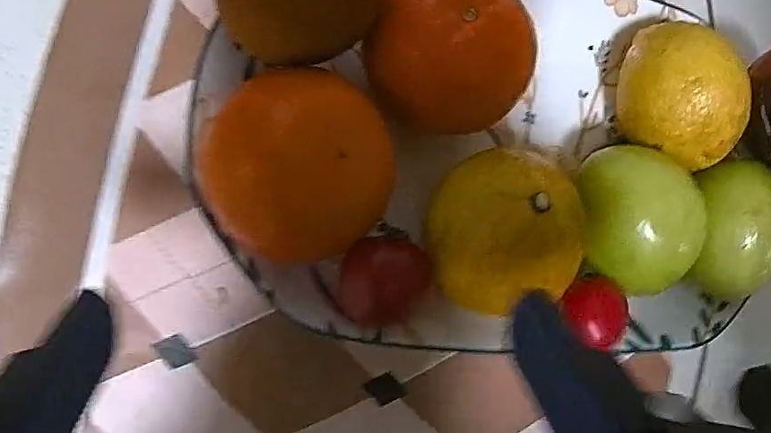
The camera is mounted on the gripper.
> Determine whether the orange at <298, 156> is narrower than 8 cm.
A: Yes
B: No
A: Yes
> At what distance from the camera does the green fruit at <642, 201> appear?
A: 16.4 cm
B: 119.4 cm
C: 31.8 cm
D: 61.6 cm
A: 16.4 cm
